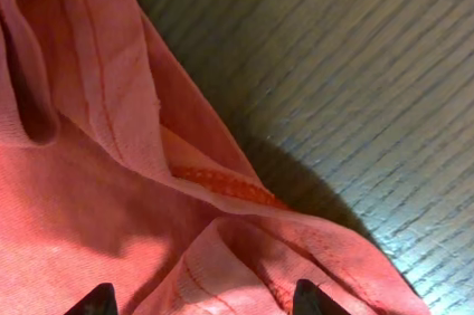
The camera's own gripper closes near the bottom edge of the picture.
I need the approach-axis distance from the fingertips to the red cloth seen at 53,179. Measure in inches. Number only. 1.0
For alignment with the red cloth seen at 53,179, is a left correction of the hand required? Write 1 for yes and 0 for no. 1
